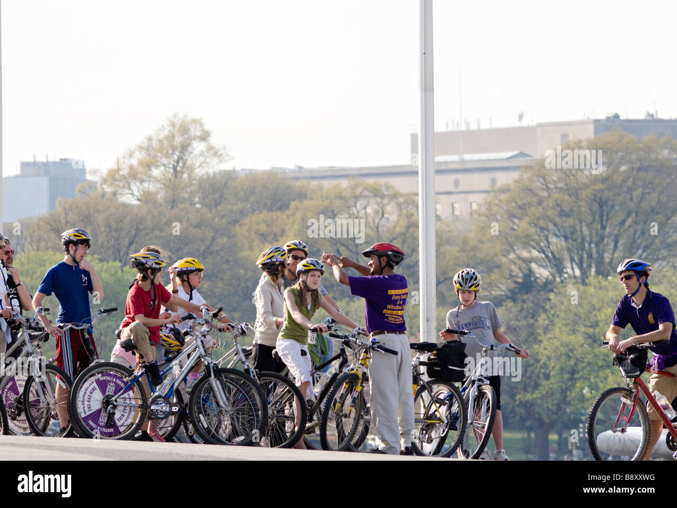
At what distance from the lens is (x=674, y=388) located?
15.4m

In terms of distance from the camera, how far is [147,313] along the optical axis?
15.7 m

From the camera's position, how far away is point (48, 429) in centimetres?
1648

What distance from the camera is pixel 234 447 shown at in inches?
562

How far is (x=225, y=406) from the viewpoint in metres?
14.9

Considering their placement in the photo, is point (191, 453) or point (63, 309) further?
point (63, 309)

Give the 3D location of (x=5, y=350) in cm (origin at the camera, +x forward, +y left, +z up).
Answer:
(1709, 271, -78)

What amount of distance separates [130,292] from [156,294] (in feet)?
0.75

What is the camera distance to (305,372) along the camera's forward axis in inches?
616

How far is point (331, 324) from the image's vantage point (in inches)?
600

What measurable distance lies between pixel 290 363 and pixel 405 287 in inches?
49.9

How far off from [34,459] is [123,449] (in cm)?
102

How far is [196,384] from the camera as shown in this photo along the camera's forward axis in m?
15.0

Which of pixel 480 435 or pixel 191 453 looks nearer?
pixel 191 453

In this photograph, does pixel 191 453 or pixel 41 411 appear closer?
pixel 191 453

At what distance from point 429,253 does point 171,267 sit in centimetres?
383

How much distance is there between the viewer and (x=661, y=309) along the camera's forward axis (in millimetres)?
15096

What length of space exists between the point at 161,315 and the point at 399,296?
8.77 feet

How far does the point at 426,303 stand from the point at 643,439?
5.21 m

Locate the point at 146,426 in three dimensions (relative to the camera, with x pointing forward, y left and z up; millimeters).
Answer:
(15873, 1451, -1304)
